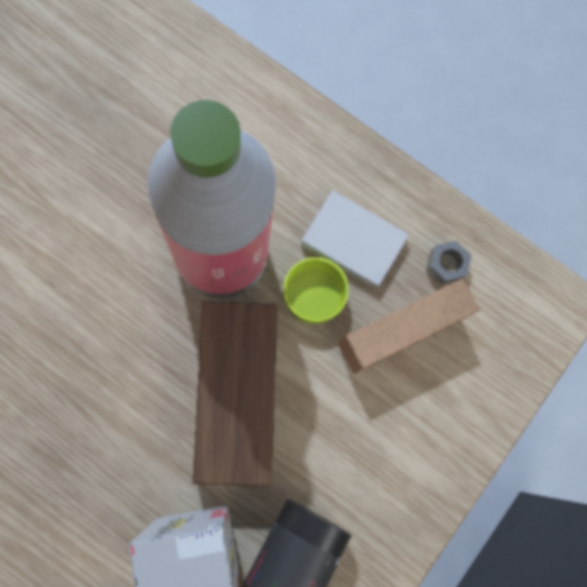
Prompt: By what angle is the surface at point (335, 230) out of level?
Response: 0°.

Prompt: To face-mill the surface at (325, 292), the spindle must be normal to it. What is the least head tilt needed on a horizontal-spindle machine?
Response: 90°.

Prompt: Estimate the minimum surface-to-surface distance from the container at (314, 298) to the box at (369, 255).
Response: 0.5 centimetres.

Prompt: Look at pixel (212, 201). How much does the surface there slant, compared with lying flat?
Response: 61°.

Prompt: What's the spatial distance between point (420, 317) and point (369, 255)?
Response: 6.0 centimetres.

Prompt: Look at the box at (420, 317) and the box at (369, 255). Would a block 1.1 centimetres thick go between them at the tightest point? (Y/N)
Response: Y.

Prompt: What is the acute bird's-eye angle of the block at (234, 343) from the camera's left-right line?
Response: 88°.

